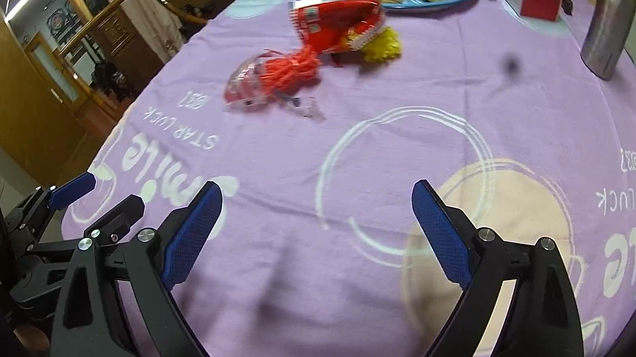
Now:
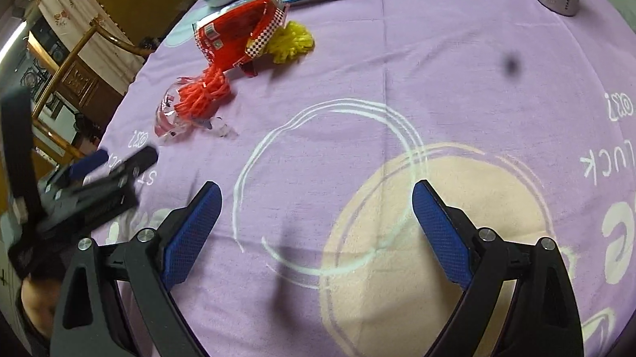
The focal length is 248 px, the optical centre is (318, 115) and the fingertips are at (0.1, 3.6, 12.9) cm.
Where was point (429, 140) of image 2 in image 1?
[497, 155]
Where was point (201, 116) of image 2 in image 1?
[283, 92]
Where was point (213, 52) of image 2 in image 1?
[308, 34]
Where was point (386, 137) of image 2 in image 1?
[465, 146]
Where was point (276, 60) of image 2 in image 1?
[367, 58]
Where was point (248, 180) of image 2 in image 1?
[338, 162]
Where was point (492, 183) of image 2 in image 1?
[537, 197]
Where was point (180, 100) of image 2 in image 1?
[267, 71]
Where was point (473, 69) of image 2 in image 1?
[530, 107]
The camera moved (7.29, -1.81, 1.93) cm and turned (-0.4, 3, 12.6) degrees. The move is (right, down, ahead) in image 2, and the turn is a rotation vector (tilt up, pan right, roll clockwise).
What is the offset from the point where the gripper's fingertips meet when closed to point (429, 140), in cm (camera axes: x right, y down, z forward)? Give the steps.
Same point in image 1: (497, 155)
Lens distortion: too large to triangulate
Estimated depth ≈ 16.5 cm
Right of the camera ≈ 8.0 cm
Down from the camera ≈ 1.8 cm
From the fingertips = (right, down, depth) − fingertips = (8.0, 1.8, 16.5) − (0.1, 3.6, 12.9) = (7.9, -1.8, 3.6) cm
Would the fingertips close on that exact spot? no
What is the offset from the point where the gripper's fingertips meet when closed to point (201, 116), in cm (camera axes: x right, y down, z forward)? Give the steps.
Same point in image 1: (283, 92)
Lens distortion: too large to triangulate
Estimated depth ≈ 25.7 cm
Right of the camera ≈ -13.2 cm
Down from the camera ≈ 0.2 cm
From the fingertips = (right, down, depth) − fingertips = (-13.2, 0.2, 25.7) − (0.1, 3.6, 12.9) = (-13.3, -3.4, 12.8) cm
Would the fingertips close on that exact spot? no
